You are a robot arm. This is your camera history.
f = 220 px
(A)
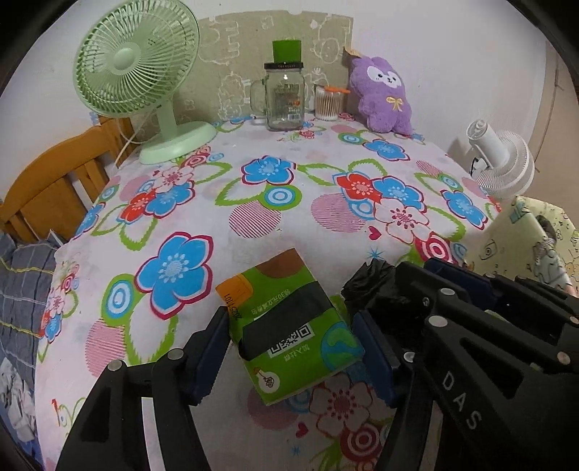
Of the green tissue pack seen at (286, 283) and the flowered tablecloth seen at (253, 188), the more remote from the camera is the flowered tablecloth.
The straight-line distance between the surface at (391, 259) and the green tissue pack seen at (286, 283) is 12.0 cm.
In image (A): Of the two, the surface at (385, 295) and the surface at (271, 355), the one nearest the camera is the surface at (271, 355).
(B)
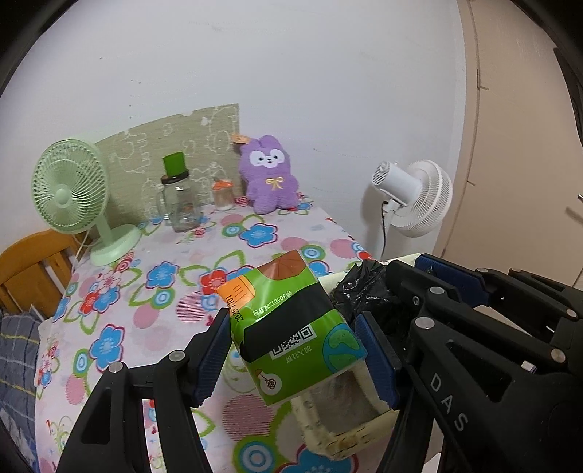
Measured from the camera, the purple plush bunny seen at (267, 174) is 52.6 cm away.
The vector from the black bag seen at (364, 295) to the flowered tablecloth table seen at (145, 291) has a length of 38.3 cm.
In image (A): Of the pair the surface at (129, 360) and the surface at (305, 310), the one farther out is the surface at (129, 360).
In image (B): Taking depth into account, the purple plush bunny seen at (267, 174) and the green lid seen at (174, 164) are 22.7 cm apart.
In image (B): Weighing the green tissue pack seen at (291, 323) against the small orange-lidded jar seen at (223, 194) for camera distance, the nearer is the green tissue pack.
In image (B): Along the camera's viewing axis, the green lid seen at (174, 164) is 41.6 cm out.
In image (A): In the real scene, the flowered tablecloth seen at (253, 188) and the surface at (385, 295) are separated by 19.8 cm, point to point.
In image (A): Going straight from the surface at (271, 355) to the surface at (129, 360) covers 13.2 cm.
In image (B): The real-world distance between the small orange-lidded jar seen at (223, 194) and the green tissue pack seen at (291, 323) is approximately 51.6 cm.
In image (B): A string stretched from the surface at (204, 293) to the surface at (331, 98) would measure 64.6 cm.
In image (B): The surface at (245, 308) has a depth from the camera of 11.1 cm.
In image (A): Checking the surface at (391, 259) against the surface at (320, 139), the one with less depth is the surface at (391, 259).
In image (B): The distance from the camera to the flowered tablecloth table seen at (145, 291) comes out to 34.4 cm.
